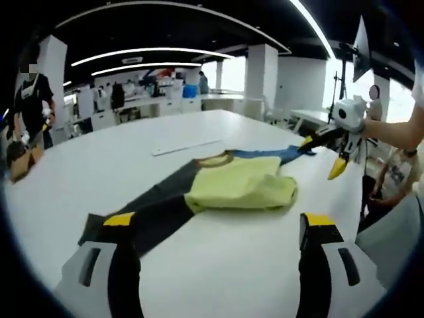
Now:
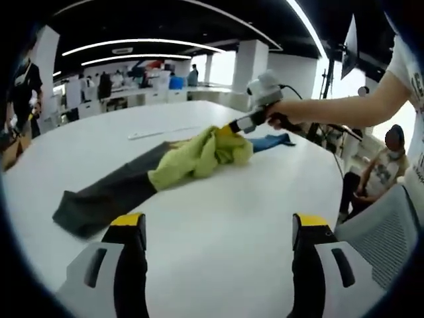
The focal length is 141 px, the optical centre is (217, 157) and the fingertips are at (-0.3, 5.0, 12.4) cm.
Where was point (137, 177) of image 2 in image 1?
[172, 200]
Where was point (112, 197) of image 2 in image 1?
[145, 222]
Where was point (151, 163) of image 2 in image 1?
[185, 185]
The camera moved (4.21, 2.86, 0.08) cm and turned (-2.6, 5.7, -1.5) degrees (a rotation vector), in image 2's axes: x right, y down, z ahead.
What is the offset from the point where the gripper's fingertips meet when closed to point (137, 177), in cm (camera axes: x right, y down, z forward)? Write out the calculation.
Match in image 1: (172, 200)
Lens distortion: too large to triangulate
Depth ≈ 23.5 cm
Right of the camera ≈ -15.2 cm
Down from the camera ≈ 3.8 cm
Offset = (right, down, depth) − fingertips = (-15.2, 3.8, 23.5) − (-0.3, 5.0, 12.4) = (-14.9, -1.2, 11.1) cm
If I closed now, would that point be between the fingertips? no
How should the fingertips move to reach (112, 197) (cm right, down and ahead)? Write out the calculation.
Match in image 1: (145, 222)
Lens distortion: too large to triangulate
Depth ≈ 19.7 cm
Right of the camera ≈ -19.3 cm
Down from the camera ≈ 7.3 cm
Offset = (right, down, depth) − fingertips = (-19.3, 7.3, 19.7) − (-0.3, 5.0, 12.4) = (-19.0, 2.3, 7.3) cm
If I closed now, would that point be between the fingertips? no
